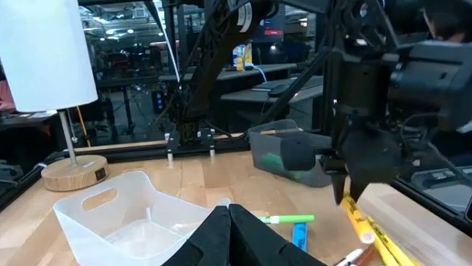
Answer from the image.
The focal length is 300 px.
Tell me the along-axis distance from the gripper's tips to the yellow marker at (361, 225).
around 24.8 centimetres
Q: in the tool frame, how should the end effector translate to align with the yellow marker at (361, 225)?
right by 20.2 centimetres, down by 15.1 centimetres
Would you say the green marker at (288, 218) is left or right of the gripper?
right
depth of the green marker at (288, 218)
around 41.4 centimetres
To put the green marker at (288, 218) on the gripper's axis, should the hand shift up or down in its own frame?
down
